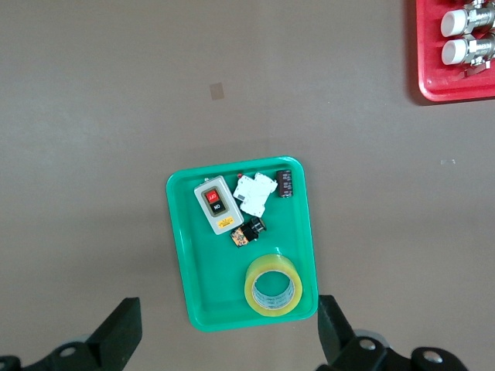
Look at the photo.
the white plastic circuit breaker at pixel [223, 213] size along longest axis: 10 centimetres.
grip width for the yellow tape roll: 11 centimetres.
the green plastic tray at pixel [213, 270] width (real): 26 centimetres.
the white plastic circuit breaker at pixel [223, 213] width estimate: 6 centimetres.
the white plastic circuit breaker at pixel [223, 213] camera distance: 55 centimetres.
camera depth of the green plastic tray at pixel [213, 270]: 62 centimetres.
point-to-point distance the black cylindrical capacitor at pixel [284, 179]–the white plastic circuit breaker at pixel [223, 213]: 13 centimetres.
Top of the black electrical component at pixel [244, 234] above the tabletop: 3 centimetres.
